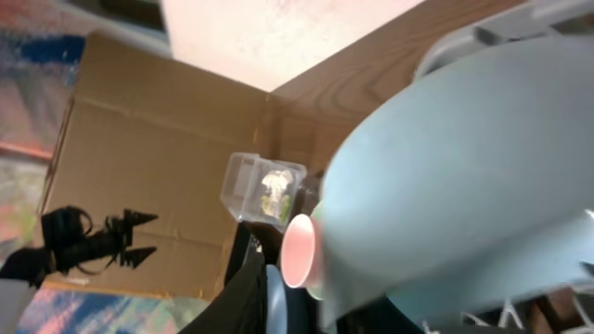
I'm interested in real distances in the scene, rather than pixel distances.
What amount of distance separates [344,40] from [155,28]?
0.697 metres

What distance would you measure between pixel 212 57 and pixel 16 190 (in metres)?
0.734

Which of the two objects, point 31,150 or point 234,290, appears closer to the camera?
point 234,290

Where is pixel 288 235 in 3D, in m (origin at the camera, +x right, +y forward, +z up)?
(-0.007, 0.355, -0.082)

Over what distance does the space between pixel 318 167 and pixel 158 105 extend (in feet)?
2.378

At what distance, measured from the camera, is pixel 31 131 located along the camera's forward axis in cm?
91.9

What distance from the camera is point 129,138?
1001mm

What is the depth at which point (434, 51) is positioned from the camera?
184mm

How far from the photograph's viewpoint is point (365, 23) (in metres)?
0.480

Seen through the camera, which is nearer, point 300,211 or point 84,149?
point 300,211

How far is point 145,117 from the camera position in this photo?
101.3 cm

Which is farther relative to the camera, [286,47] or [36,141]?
[36,141]

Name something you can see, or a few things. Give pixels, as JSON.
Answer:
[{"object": "light-blue bowl", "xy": [464, 176]}]

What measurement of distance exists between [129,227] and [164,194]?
36.2 cm

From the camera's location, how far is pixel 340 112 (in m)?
0.531

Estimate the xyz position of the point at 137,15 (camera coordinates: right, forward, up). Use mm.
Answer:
(-471, 898, 453)

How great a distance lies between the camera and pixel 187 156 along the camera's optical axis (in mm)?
1068

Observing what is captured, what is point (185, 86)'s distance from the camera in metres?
1.047
